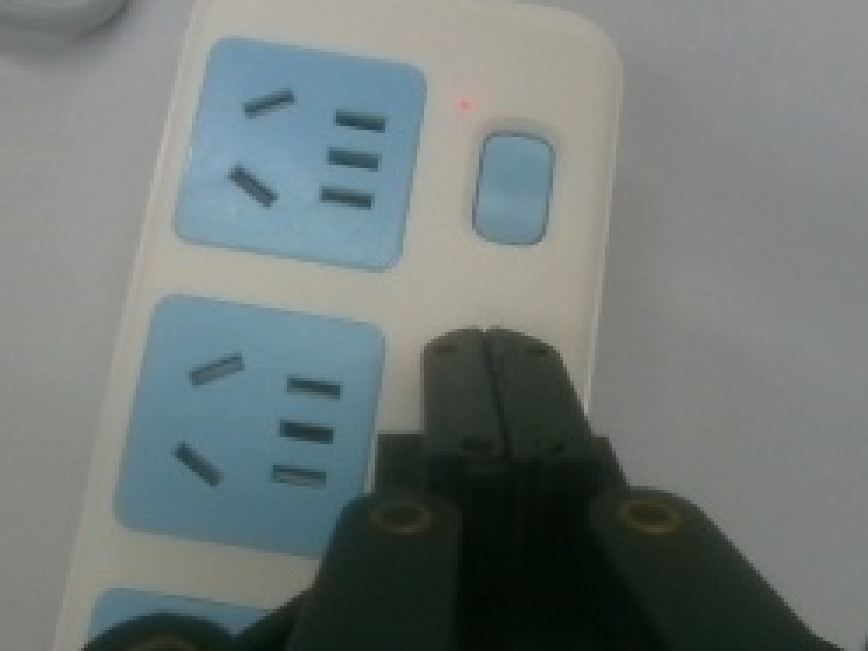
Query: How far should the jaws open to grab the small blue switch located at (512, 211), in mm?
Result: 12 mm.
